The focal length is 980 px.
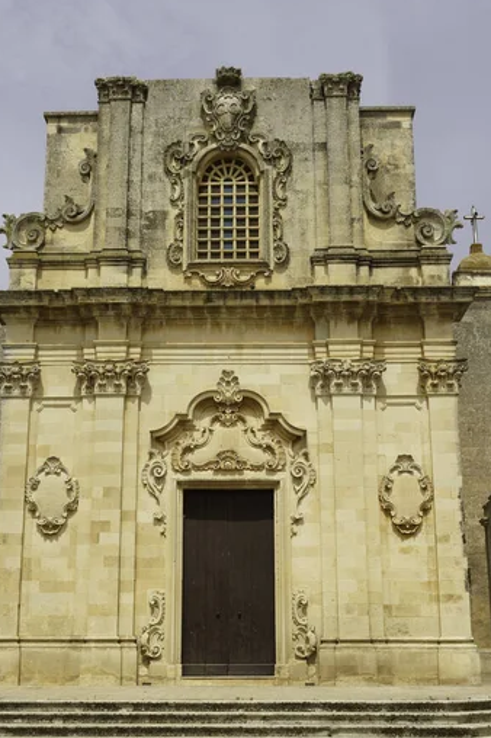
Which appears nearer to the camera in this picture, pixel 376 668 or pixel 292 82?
pixel 376 668

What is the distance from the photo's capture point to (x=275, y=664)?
1720 cm

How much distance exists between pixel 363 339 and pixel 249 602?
5.27 metres

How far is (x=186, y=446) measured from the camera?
1804cm

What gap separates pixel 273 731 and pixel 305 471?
5928mm

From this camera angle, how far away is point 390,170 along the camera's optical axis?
19.6 meters

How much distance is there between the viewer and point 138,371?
1822 cm

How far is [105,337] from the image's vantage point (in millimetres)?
18352

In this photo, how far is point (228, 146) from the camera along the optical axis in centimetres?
1950

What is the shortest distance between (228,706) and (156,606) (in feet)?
13.6

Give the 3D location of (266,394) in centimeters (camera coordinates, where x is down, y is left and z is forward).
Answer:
(47, -39, 1828)

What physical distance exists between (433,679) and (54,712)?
6.82 meters

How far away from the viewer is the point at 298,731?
500 inches

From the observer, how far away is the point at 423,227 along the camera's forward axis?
19.1 meters

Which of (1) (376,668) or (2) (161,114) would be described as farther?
(2) (161,114)

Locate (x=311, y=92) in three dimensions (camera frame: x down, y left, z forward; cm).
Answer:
(-552, -132, 1976)

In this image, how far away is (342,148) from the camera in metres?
19.2

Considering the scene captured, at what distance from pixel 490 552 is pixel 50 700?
1243 centimetres

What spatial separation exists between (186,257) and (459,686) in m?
9.20

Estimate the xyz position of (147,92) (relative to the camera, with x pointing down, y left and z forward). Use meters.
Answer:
(-5.54, 1.97, 19.79)
